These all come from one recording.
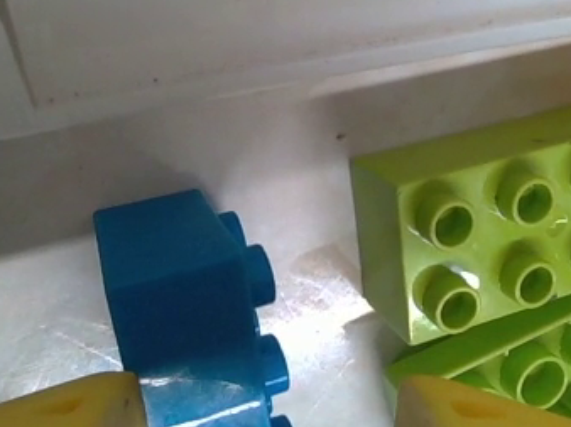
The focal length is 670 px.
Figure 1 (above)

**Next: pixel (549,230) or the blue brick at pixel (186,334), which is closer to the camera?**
The closer one is the blue brick at pixel (186,334).

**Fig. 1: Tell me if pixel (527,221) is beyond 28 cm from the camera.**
No

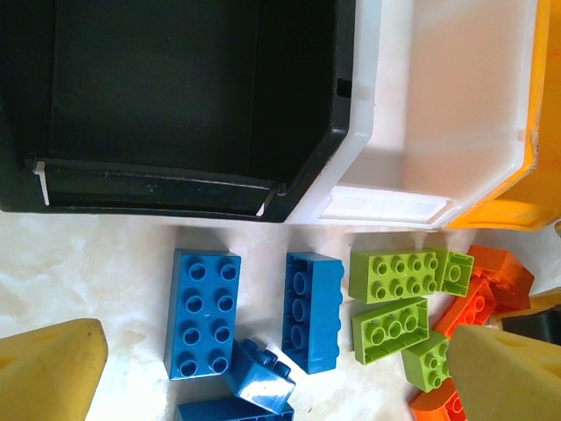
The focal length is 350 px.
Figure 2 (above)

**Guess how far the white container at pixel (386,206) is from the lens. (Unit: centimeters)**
Looks like 19.9 cm.

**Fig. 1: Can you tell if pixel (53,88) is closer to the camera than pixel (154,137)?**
Yes

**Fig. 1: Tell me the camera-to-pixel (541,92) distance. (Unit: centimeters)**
13.8 cm.

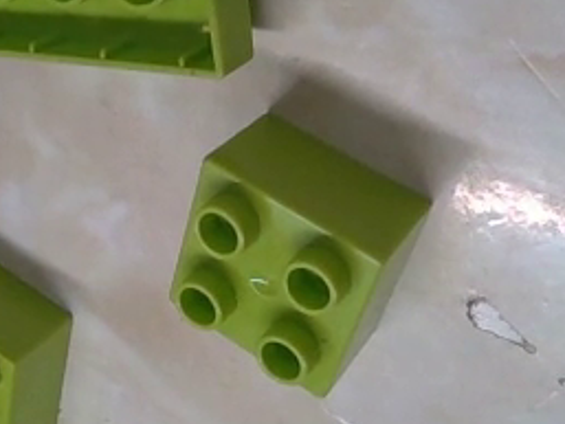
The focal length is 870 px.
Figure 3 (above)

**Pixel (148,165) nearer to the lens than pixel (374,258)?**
No

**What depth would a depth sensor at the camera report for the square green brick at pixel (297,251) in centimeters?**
Around 12.9 cm.

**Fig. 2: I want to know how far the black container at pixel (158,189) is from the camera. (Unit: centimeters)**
That's 14.3 cm.

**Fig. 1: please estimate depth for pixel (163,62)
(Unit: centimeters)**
I'd estimate 7.5 cm.

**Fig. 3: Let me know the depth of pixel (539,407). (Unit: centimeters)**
14.5 cm, roughly.

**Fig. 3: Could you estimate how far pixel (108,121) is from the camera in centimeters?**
Approximately 16.5 cm.

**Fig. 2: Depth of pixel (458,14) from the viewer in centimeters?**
20.9 cm, roughly.

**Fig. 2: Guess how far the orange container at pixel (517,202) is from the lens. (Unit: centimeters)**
I'd say 25.1 cm.

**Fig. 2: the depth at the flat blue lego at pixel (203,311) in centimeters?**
About 17.5 cm.

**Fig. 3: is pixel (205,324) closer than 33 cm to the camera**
Yes

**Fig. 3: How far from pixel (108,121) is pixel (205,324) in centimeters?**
approx 4.8 cm

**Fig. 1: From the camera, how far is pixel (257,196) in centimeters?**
It's 12.5 cm away.

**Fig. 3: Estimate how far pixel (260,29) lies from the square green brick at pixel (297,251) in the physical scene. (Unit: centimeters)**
3.7 cm

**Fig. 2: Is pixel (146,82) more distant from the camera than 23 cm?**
No

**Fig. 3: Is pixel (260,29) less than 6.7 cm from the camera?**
No

